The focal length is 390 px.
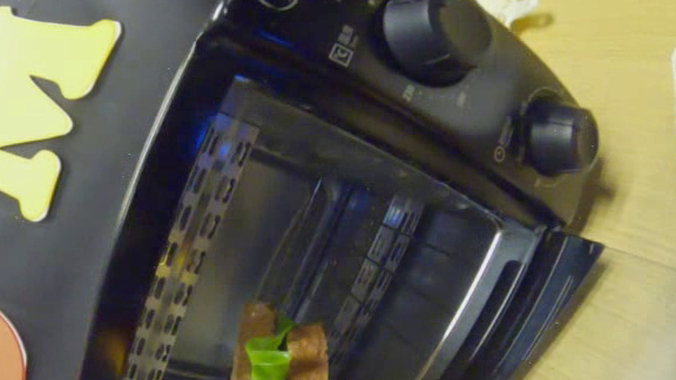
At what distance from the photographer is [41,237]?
440 mm

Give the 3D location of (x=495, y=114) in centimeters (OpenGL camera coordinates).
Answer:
(6.2, 3.4, -13.7)

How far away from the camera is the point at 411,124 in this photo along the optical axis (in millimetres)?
126

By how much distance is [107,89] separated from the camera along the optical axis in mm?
458

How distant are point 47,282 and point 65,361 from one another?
175 millimetres

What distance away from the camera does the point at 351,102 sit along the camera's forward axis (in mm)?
118

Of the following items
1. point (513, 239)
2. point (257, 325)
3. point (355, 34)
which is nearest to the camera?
point (355, 34)

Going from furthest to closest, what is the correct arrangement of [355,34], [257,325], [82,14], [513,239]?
[82,14] > [513,239] > [257,325] > [355,34]

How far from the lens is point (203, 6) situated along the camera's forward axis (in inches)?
19.10

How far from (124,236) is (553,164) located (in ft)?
0.540

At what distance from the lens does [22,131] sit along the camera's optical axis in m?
0.419

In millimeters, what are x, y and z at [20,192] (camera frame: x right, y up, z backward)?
(-465, 16, -426)

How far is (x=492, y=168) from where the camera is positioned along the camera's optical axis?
0.141 meters

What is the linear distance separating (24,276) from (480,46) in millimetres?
647

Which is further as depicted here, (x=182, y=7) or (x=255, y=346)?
(x=182, y=7)

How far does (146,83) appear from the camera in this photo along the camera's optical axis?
47.7cm

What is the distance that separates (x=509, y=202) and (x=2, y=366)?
2.580 feet

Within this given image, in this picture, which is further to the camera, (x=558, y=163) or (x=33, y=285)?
(x=33, y=285)

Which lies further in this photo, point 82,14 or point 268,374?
point 82,14

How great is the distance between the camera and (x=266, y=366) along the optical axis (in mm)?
107

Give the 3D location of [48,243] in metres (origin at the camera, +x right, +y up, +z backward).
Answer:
(-0.426, -0.076, -0.444)

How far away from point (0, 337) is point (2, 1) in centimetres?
67.1

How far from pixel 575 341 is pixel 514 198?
3.52 inches
